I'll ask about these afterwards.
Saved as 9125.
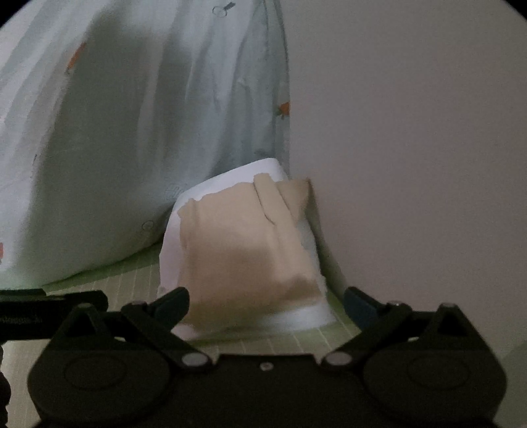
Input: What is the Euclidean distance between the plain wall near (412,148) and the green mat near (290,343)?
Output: 28.0 cm
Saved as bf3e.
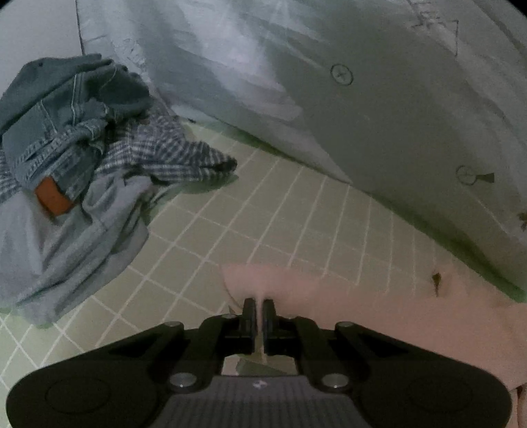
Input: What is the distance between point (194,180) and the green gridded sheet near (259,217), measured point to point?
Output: 9.0 cm
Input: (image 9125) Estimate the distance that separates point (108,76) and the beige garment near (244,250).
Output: 38.2 cm
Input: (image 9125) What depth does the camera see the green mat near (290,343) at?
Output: 31.4 cm
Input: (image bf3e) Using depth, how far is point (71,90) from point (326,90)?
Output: 30.6 cm
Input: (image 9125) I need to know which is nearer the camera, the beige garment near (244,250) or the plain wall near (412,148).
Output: The plain wall
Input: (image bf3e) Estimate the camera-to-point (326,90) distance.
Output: 29.3 cm
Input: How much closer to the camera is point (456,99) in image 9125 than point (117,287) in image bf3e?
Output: 8.1 cm
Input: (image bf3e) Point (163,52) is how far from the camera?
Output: 35.5 cm
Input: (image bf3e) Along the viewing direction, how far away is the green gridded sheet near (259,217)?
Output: 29.6 cm
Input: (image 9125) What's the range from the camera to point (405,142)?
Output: 18.9 cm
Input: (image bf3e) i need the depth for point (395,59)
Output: 21.5 cm
